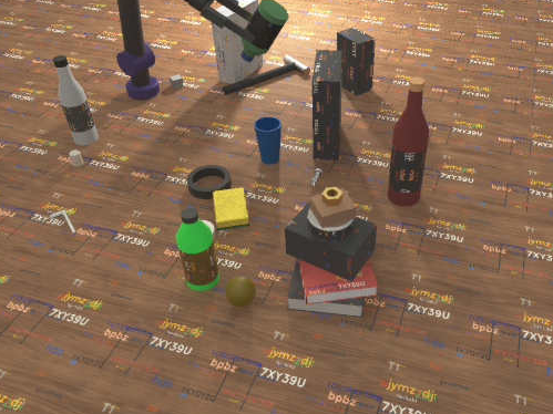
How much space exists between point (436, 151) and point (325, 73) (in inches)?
14.27

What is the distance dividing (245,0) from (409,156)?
79.9cm

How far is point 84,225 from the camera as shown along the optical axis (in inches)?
50.19

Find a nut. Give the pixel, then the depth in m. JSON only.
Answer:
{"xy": [331, 196], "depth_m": 1.003}

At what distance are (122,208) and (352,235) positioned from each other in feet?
1.869

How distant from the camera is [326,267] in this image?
3.409 ft

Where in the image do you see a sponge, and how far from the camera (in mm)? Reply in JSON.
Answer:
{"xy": [231, 208], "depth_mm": 1248}

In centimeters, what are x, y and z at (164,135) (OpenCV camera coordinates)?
(-29.5, -19.1, 152.7)

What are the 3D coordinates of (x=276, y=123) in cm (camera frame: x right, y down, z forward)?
(0.2, -20.6, 137.5)

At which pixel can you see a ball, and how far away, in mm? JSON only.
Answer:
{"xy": [241, 291], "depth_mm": 1037}

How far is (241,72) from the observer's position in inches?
67.62

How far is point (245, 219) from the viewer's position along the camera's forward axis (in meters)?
1.226

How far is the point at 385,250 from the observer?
1.158 meters

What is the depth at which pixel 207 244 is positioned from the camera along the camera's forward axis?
1.045m

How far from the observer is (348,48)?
1.573m

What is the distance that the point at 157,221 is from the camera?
4.162 feet
